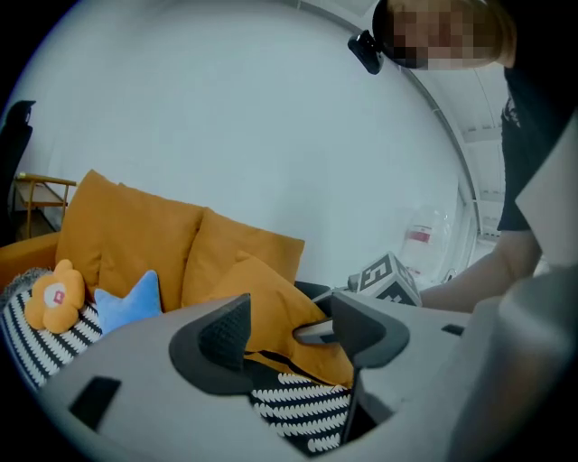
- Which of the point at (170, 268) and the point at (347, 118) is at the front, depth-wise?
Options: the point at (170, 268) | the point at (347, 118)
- the point at (170, 268)
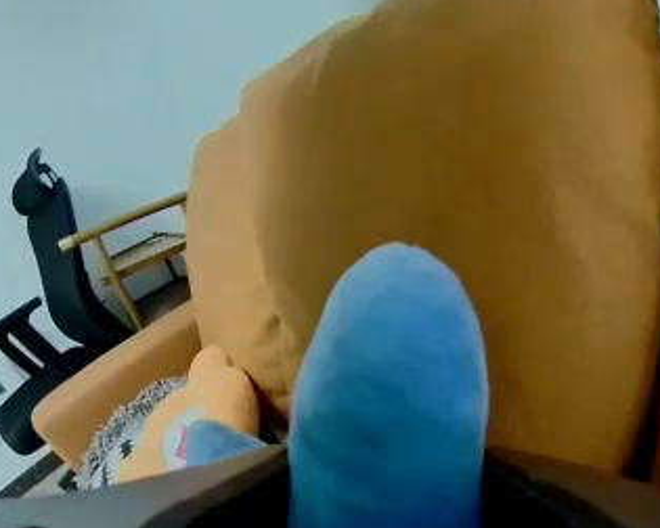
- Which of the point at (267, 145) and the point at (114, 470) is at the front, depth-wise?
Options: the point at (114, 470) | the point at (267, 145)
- the point at (267, 145)
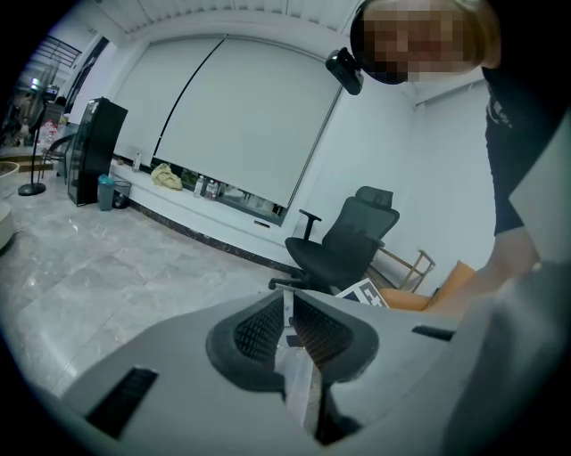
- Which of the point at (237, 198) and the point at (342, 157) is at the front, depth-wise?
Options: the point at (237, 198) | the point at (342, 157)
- the point at (342, 157)
